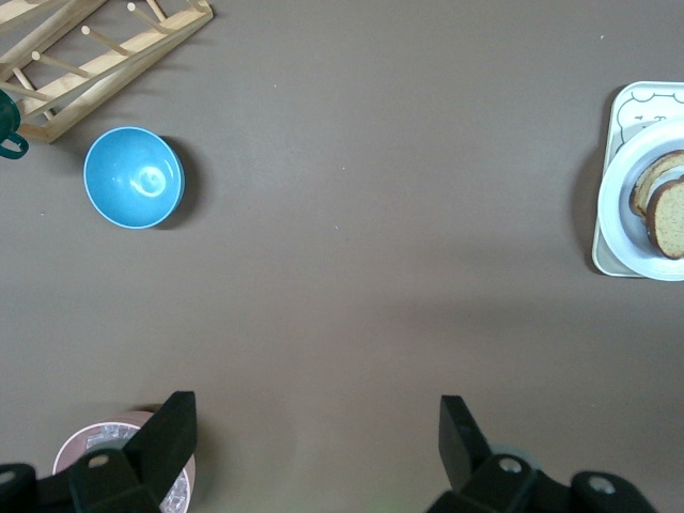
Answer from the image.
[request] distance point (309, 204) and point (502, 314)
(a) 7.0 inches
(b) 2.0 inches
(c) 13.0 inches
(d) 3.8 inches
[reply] (c) 13.0 inches
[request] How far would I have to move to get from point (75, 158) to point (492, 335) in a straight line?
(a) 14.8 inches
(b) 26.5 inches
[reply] (b) 26.5 inches
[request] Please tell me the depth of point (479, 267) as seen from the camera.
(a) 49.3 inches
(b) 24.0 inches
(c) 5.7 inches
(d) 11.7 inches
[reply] (b) 24.0 inches
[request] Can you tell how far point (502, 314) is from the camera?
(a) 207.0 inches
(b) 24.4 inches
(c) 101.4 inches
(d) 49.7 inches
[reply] (b) 24.4 inches
